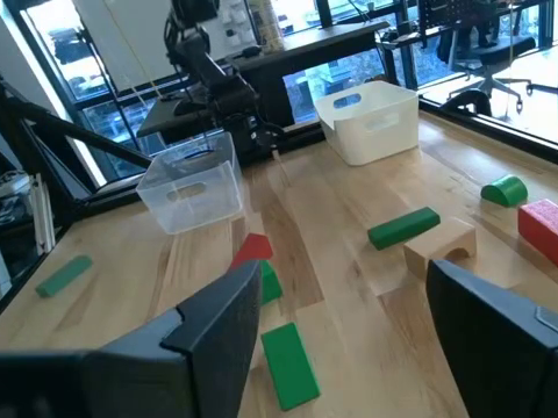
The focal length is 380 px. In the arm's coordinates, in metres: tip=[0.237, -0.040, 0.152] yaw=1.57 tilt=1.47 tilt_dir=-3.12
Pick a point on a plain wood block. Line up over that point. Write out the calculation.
Plain wood block: pixel (451, 237)
Going straight down, the gripper lands: below the picture
Offset right in the picture ~ 0.083 m
Offset up in the picture ~ 0.204 m
Picture right, in the arm's axes = (cos(yaw), sin(yaw)) = (cos(1.57), sin(1.57)) = (0.001, 1.000)
Picture up, in the arm's axes = (-sin(yaw), cos(yaw)) = (-1.000, 0.001)
Move = offset right * picture right + offset up * picture up = 0.083 * (0.001, 1.000) + 0.204 * (-1.000, 0.001) = (-0.204, 0.083) m
Target = tip + move = (0.237, -0.040) + (-0.204, 0.083) = (0.033, 0.043) m
Distance to move = sqrt((-0.204)**2 + 0.083**2) = 0.220 m
Lined up before moving (within 0.02 m)? 0.220 >= 0.02, so no
